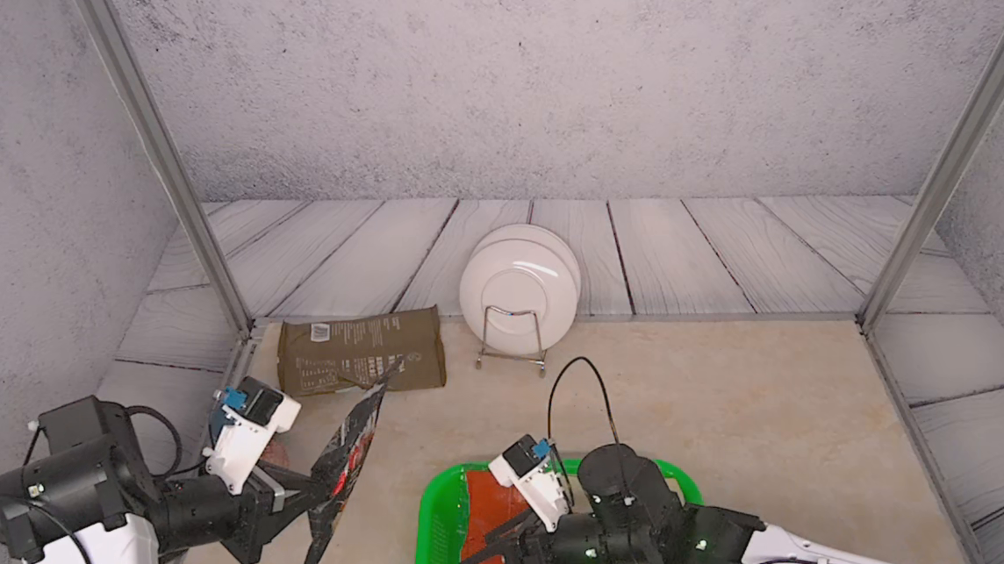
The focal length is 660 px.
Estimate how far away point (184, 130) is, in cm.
98.2
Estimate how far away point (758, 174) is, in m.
1.044
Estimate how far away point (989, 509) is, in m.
0.967
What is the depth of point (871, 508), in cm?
98.5
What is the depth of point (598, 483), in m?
0.568
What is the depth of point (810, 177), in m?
1.054
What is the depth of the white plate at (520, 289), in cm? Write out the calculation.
Endpoints: (460, 275), (580, 303)
True span ~ 20.5 cm
Span in the image = sqrt((580 - 460)**2 + (303 - 275)**2) = 123 px
Distance = focal length * true span / span in the image = 660 * 20.5 / 123 = 110.0 cm
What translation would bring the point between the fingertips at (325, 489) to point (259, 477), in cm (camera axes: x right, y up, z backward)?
-3.2, 2.5, 8.3
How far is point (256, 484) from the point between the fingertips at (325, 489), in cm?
10.3
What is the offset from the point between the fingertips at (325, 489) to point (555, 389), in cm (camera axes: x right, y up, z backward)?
22.3, 9.7, 0.7
